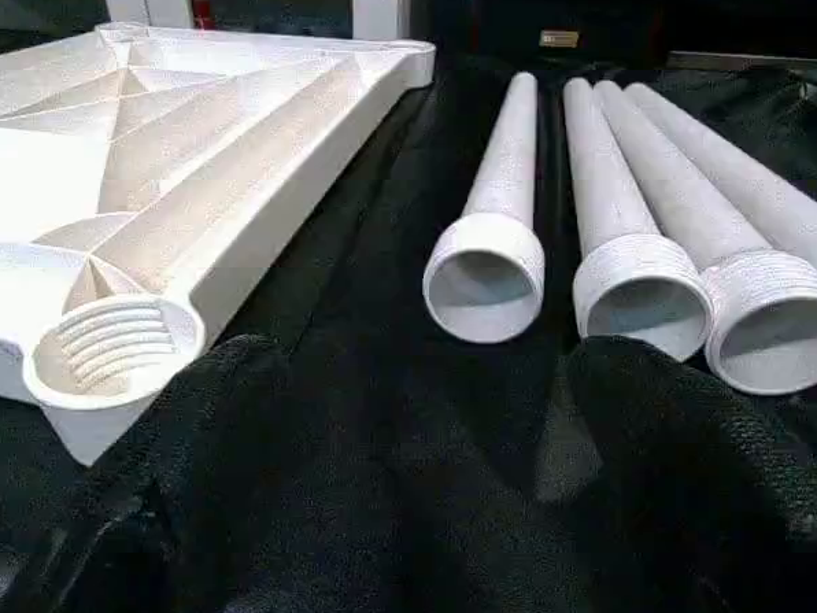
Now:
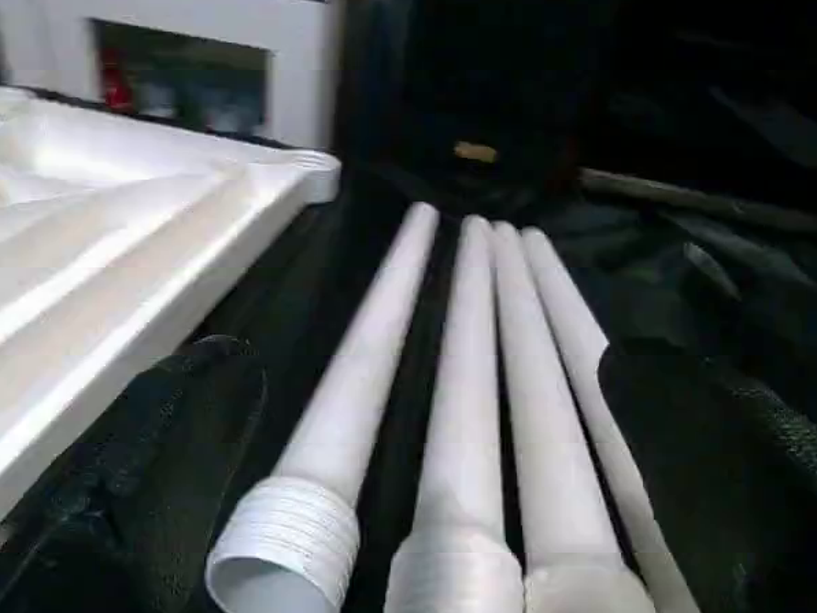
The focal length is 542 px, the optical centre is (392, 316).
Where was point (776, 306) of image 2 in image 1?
out of view
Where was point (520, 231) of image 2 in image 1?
[622, 86]
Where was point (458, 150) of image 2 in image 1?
[542, 38]
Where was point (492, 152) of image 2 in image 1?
[576, 37]
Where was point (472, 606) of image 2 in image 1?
[653, 264]
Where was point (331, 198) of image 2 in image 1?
[429, 78]
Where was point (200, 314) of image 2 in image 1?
[345, 155]
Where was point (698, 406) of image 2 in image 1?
on the gripper
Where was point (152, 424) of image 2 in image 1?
on the gripper
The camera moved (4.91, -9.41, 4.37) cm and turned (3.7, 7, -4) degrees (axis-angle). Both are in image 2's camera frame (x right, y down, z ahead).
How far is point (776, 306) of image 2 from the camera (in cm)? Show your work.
Same point in image 1: out of view, so can't triangulate
Estimated depth ≈ 48.7 cm
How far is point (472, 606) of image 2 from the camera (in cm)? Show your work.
Same point in image 1: (653, 264)
Lens distortion: small
Corrected for the turn = (653, 264) rotated by (-3.7, -7, 4) degrees = (577, 316)
Parallax in y = 316 − 606 = -290 px
Pixels from centre = 316 − 316 = 0 px
Depth = (focal length × move down − pixels from centre × move ahead) / parallax = (542 × (-9.41) − 0 × 4.37) / (-290) = (-5100.22 − 0) / (-290) = -5100.22 / (-290) = 17.6 cm
